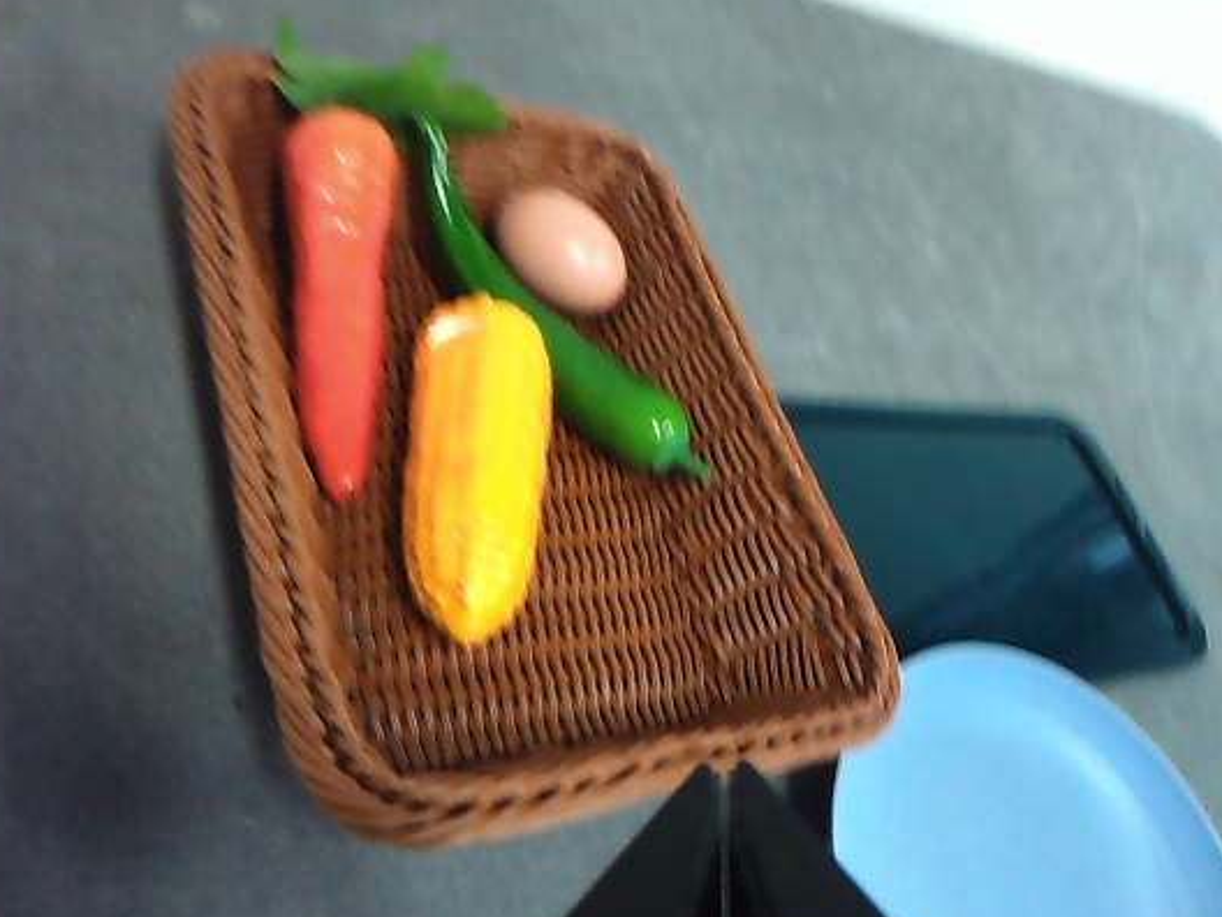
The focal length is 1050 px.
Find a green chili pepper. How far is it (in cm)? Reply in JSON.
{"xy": [572, 367], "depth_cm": 40.1}
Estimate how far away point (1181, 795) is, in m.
0.46
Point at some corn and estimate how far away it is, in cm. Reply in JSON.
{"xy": [477, 464], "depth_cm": 32.8}
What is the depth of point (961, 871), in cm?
40.6
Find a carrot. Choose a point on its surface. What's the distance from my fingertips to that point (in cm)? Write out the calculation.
Where the fingertips would meet: at (734, 791), depth ~ 12.3 cm
Carrot: at (339, 283), depth ~ 35.5 cm
Ahead = object depth - fingertip depth = 35.5 - 12.3 = 23.2 cm
Right of the fingertips ~ -13.1 cm
Down from the fingertips ~ -11.6 cm
Straight-line distance = sqrt(ahead**2 + right**2 + down**2) = sqrt(23.2**2 + (-13.1)**2 + (-11.6)**2) = 29.1 cm
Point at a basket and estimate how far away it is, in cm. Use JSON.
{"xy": [318, 654], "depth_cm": 26.6}
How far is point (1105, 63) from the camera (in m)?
0.98
